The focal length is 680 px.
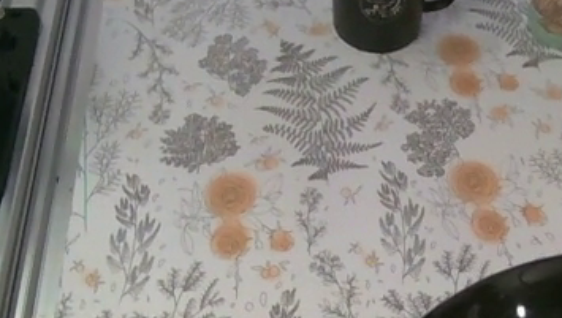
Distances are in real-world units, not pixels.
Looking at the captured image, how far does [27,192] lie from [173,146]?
11.5cm

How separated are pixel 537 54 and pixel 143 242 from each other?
1.270 ft

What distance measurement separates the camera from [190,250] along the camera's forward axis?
523 millimetres

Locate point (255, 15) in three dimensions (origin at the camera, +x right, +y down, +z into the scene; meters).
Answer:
(-0.021, -0.134, 0.662)

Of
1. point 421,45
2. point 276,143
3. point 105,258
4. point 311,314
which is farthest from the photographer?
point 421,45

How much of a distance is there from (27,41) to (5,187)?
14.6 centimetres

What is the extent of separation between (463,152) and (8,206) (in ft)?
1.177

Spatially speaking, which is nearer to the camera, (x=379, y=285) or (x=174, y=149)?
(x=379, y=285)

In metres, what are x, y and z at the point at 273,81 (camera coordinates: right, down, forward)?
(-0.004, -0.067, 0.614)

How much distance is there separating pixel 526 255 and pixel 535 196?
0.056 m

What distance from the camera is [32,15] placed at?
661mm

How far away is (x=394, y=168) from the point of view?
553 mm

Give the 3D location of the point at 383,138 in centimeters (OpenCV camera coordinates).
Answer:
(8.8, -1.7, 57.0)

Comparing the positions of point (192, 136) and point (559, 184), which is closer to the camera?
point (559, 184)

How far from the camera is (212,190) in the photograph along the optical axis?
553mm

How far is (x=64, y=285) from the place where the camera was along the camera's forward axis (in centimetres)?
51.5

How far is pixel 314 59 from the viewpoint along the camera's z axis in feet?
2.054

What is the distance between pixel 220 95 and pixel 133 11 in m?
0.134

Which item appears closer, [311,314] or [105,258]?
[311,314]

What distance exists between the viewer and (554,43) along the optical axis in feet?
2.007

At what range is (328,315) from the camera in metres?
0.485

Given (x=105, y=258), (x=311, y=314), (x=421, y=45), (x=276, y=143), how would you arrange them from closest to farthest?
(x=311, y=314) < (x=105, y=258) < (x=276, y=143) < (x=421, y=45)

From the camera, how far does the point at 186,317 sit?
0.493 m
